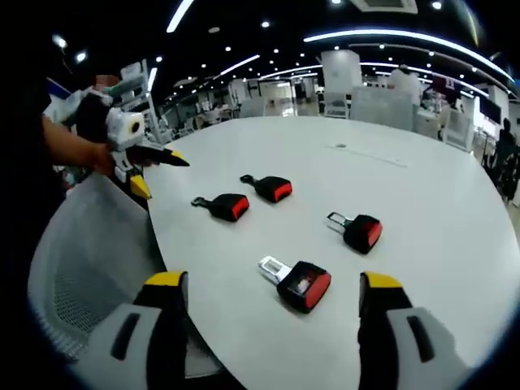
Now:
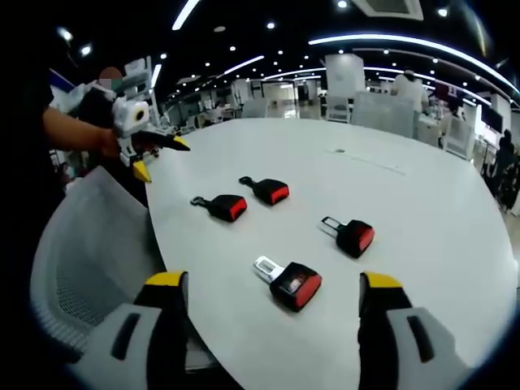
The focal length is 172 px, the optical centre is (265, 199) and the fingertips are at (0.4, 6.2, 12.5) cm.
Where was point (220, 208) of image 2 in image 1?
[222, 208]
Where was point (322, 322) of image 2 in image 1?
[332, 322]
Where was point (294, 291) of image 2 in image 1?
[303, 291]
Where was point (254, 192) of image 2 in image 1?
[256, 190]
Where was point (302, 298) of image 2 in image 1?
[312, 299]
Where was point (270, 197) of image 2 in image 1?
[272, 195]
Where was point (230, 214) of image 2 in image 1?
[232, 214]
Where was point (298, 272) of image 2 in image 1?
[307, 272]
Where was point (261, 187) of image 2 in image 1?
[263, 184]
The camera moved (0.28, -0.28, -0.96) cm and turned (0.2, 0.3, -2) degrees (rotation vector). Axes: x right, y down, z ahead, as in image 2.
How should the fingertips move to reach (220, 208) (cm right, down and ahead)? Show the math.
Match in image 1: (222, 208)
Lens distortion: small
Without the rotation = (222, 208) rotated by (-0.2, -0.3, 2) degrees = (221, 207)
Shift in x = 221 - 220 = 1 px, too small to triangulate
Estimated depth ≈ 31.3 cm
Right of the camera ≈ -8.5 cm
Down from the camera ≈ 1.7 cm
From the fingertips = (right, down, depth) - fingertips = (-8.5, 1.7, 31.3) - (0.4, 6.2, 12.5) = (-8.9, -4.5, 18.8) cm
Between the fingers? no
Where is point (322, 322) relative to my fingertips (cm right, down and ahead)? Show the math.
Match in image 1: (332, 322)
Lens distortion: too large to triangulate
Estimated depth ≈ 14.9 cm
Right of the camera ≈ 6.4 cm
Down from the camera ≈ 13.8 cm
From the fingertips = (right, down, depth) - fingertips = (6.4, 13.8, 14.9) - (0.4, 6.2, 12.5) = (6.0, 7.6, 2.4) cm
Between the fingers? no
